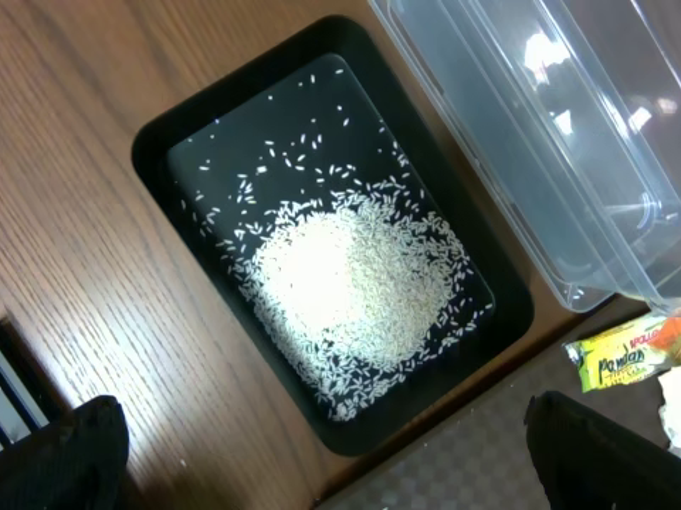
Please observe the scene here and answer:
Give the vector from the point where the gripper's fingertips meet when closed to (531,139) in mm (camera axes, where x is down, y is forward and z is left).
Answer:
(-109, 207, -128)

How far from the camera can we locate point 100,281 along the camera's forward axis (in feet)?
1.07

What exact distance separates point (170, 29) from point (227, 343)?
236 millimetres

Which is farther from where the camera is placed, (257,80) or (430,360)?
(430,360)

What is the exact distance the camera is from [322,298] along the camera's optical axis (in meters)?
0.35

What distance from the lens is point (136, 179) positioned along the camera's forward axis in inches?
12.97

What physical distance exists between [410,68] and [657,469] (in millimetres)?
349

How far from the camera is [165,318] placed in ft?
1.09

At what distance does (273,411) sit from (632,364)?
0.30 m

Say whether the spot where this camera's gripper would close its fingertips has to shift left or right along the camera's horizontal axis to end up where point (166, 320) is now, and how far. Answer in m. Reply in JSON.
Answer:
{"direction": "left", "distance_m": 0.123}

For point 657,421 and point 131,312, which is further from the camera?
point 657,421

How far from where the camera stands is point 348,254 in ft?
1.17

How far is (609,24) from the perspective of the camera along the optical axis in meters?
0.36

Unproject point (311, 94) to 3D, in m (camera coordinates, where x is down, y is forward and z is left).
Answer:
(-0.123, 0.351, 0.023)

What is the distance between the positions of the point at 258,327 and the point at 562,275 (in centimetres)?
24.6

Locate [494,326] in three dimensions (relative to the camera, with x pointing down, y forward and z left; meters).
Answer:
(0.058, 0.377, -0.124)

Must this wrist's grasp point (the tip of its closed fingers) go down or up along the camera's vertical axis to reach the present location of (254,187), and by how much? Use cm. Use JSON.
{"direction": "up", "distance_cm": 8.4}

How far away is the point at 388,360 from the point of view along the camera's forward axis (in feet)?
1.19

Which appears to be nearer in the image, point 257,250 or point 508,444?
point 257,250

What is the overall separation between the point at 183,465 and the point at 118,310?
0.409 feet

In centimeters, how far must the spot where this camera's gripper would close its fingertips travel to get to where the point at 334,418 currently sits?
27.6

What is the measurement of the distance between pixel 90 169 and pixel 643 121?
43.2 cm

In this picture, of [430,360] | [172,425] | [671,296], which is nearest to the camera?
[671,296]

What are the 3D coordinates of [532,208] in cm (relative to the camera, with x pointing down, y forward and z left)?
(-3.5, 35.6, -14.6)

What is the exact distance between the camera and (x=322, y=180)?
1.155 ft

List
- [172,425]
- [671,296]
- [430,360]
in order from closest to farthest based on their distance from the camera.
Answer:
[671,296], [172,425], [430,360]

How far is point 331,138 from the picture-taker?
0.35 metres
